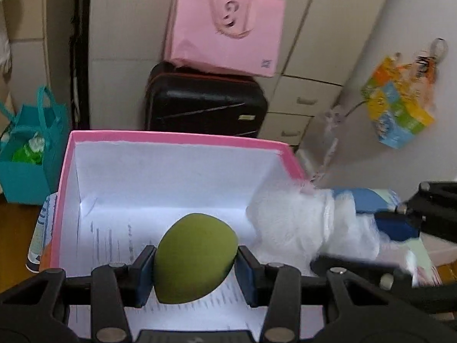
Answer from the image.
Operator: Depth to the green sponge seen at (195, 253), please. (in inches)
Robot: That's 5.0 inches.
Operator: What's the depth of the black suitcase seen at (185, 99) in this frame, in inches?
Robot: It's 30.0 inches away.
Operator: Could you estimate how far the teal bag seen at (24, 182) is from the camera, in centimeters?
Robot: 73.5 centimeters or so.
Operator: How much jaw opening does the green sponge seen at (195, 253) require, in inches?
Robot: 1.4 inches wide.
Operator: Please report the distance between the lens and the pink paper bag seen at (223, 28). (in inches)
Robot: Depth: 28.0 inches.
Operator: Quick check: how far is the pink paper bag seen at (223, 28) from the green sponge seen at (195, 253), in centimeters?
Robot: Roughly 75.0 centimeters in a straight line.
